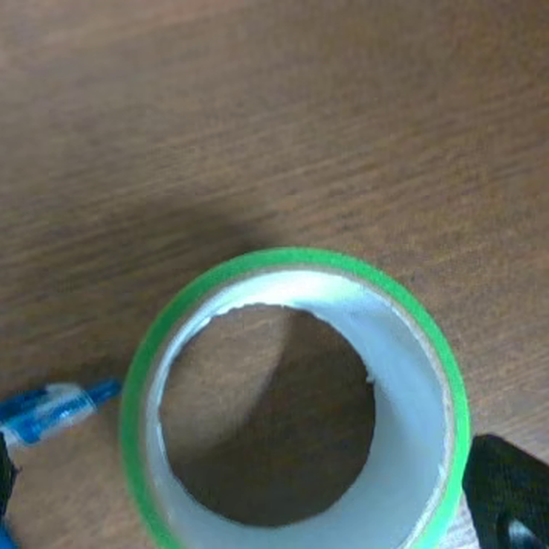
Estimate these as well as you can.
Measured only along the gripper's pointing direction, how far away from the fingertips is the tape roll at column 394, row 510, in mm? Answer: ~27mm
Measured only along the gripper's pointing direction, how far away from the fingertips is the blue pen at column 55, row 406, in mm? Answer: ~53mm
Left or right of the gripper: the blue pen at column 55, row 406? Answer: left
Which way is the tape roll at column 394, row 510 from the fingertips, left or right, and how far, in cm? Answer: 4.4cm right
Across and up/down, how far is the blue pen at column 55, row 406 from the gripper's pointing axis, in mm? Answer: 59mm left and 33mm down
